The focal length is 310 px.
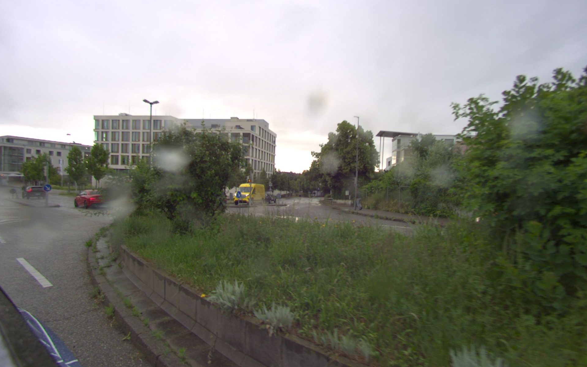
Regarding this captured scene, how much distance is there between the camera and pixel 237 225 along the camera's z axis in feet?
23.3

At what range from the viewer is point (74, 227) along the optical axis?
1205cm

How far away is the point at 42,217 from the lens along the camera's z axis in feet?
54.2

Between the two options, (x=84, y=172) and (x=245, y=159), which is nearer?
(x=245, y=159)

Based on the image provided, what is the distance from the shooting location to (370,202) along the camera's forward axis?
29.1 m

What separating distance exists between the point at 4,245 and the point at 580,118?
1189cm

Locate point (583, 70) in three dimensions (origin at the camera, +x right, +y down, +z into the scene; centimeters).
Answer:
(260, -98, 278)

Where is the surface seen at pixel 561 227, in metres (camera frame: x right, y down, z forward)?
(2.06, 0.33, 2.38)

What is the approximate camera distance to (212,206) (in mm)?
5721

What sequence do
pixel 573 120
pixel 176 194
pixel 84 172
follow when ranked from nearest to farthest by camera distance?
pixel 573 120 < pixel 176 194 < pixel 84 172

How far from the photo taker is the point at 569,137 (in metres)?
2.44

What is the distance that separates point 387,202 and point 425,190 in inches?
229

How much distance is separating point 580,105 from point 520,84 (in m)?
0.50

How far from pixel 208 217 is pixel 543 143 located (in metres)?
5.04

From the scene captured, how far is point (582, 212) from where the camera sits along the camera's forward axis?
7.34ft

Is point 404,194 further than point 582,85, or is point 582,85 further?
point 404,194

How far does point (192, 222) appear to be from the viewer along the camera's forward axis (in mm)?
5709

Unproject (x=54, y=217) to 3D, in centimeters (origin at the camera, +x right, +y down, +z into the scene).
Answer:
(-1328, 183, 1687)

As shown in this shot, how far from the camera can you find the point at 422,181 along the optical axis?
17.6m

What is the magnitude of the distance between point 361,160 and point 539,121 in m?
37.6

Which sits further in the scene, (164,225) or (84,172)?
(84,172)

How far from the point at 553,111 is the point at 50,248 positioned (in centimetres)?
1001

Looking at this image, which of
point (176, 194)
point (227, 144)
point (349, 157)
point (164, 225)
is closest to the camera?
point (176, 194)
